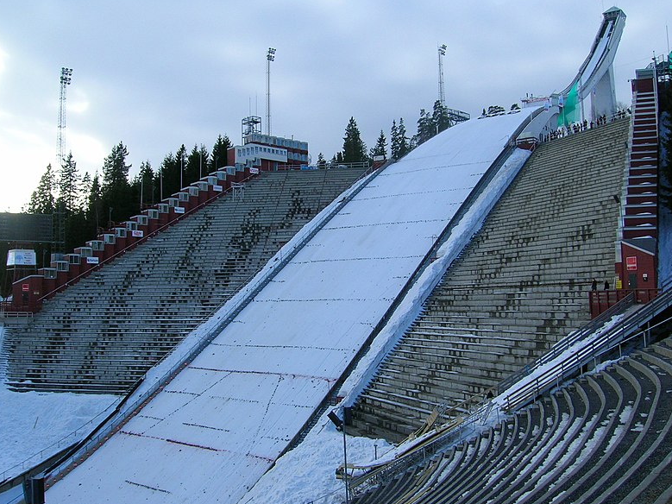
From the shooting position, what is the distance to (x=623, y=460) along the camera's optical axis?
306 inches

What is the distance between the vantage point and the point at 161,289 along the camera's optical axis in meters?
29.6

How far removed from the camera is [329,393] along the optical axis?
57.5ft

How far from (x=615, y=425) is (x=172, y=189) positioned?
50646 mm

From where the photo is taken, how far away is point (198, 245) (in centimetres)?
3341

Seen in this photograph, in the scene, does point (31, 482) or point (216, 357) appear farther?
point (216, 357)

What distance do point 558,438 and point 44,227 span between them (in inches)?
1347

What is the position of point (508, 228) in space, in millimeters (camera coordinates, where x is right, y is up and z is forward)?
(6511, 896, 23718)

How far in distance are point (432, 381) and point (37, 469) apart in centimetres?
1256

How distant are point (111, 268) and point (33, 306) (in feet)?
13.9

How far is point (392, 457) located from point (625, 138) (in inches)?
782

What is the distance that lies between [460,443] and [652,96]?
21796 millimetres

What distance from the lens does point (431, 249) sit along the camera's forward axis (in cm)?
2398

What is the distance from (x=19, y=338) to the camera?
92.9 ft

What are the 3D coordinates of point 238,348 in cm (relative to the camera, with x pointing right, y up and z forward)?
(-342, -337, 2210)

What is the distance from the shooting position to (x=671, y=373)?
34.6ft

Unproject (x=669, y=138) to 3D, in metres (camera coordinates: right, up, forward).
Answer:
(11.42, 3.88, 21.47)

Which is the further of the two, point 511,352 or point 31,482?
point 511,352

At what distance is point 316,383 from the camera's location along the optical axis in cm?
1831

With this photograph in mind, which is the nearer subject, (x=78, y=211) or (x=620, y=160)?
(x=620, y=160)

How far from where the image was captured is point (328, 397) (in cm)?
1743

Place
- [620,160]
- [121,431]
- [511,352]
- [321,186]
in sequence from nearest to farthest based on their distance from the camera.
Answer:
[511,352], [121,431], [620,160], [321,186]

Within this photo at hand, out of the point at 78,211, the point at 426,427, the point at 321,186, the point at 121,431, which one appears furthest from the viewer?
the point at 78,211
